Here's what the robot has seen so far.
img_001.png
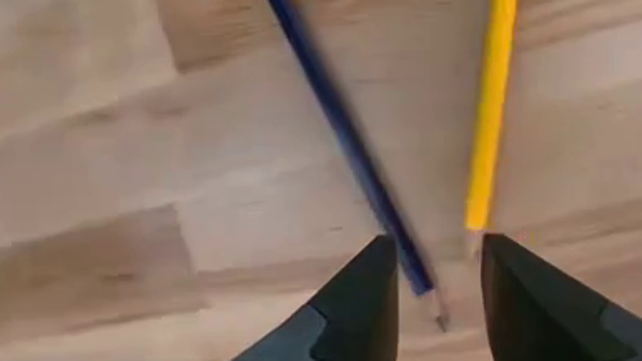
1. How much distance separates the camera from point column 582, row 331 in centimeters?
6.3
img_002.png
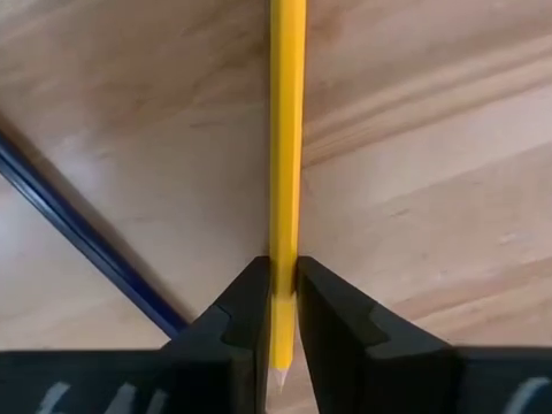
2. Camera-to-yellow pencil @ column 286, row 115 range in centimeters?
8.9
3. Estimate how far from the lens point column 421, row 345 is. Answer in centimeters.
6.1
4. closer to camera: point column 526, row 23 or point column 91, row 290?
point column 526, row 23
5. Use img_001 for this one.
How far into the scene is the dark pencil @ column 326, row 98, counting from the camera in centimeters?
18.3
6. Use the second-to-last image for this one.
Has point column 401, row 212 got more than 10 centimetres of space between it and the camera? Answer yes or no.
Yes.
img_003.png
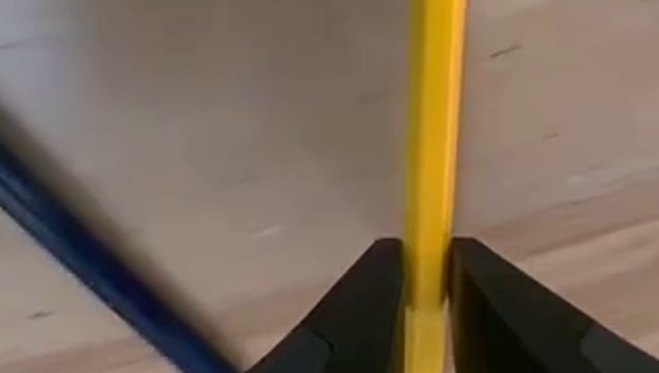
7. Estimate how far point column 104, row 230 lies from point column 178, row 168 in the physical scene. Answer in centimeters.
1.9
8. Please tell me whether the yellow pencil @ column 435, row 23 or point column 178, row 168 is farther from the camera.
point column 178, row 168
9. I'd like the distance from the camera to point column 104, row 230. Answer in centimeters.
11.9
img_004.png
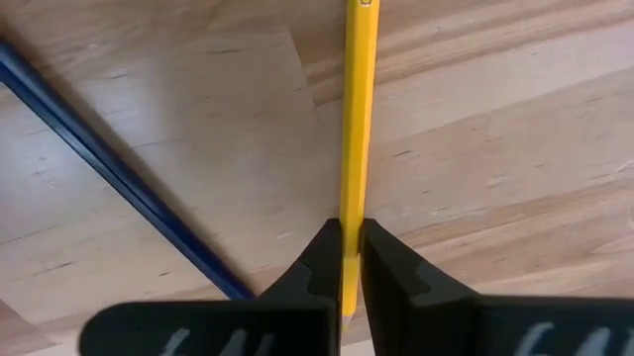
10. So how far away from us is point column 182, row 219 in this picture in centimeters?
10.7
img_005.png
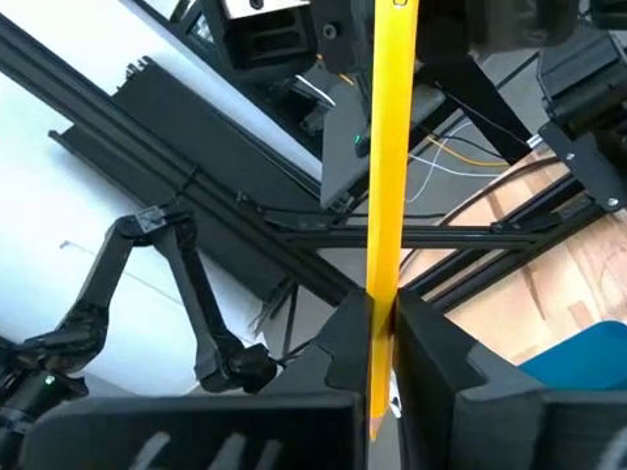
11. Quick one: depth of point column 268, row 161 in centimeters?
298.4
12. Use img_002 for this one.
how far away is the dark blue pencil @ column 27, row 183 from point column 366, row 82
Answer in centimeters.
9.2
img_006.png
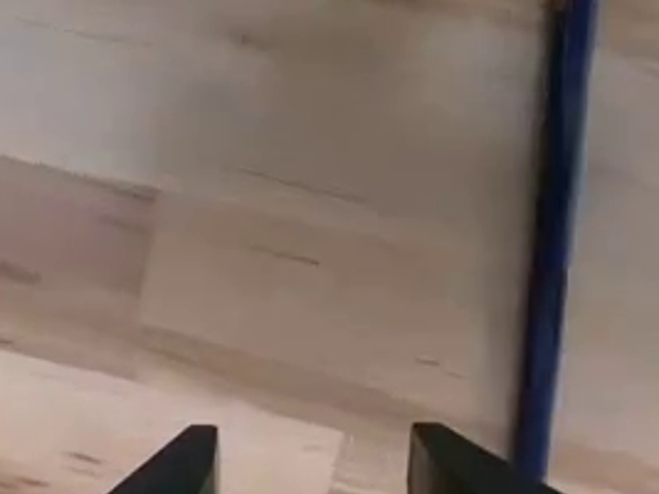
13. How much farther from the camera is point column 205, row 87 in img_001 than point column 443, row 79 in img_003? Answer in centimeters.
11.5
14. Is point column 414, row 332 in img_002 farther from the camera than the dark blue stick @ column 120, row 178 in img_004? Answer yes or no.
No.
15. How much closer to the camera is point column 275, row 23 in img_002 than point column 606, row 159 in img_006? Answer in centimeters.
8.2
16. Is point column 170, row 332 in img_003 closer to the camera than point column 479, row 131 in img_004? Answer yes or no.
No.
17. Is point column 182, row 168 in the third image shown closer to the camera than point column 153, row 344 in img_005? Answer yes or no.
Yes.
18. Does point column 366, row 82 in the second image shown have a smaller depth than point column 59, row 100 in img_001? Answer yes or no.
Yes.
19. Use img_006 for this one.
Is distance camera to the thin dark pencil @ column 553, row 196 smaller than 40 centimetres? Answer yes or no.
Yes.
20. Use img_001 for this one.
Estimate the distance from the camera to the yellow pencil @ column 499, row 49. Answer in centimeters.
15.7
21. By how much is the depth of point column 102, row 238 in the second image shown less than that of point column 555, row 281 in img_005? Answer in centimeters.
33.5
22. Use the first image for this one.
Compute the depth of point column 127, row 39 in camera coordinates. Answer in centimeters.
21.4
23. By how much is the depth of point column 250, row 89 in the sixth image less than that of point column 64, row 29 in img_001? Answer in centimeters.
6.3
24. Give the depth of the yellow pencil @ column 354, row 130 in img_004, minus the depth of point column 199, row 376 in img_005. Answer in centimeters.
-57.9
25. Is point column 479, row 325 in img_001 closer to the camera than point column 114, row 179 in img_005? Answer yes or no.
Yes.
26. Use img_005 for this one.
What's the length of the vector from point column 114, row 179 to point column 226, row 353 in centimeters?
238.2
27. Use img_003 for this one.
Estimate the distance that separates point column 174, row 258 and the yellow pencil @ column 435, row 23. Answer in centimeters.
6.4
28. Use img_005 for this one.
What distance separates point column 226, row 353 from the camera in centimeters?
65.7
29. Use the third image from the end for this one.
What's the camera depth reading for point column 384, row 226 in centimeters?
11.2
